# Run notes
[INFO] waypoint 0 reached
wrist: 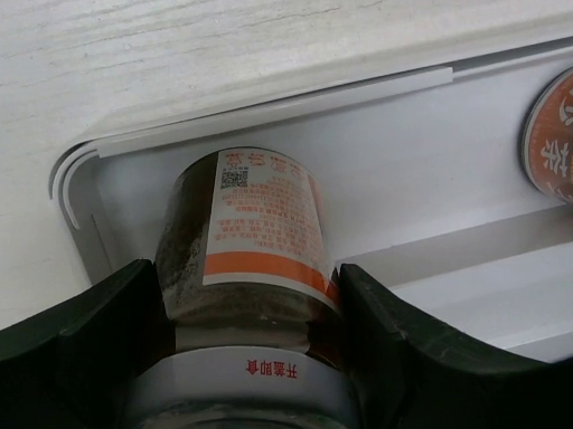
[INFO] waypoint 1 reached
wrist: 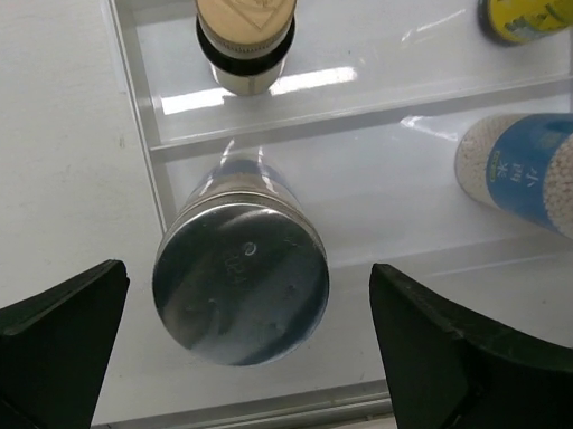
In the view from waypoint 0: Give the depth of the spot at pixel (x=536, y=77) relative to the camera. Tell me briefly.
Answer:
0.193 m.
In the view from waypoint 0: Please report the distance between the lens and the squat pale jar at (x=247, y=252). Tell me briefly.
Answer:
Looks like 0.114 m.
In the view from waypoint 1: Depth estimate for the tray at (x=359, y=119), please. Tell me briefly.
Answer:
About 0.280 m from the camera.
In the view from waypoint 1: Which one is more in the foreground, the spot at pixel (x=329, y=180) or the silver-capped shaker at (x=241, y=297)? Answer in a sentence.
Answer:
I'd say the silver-capped shaker at (x=241, y=297).
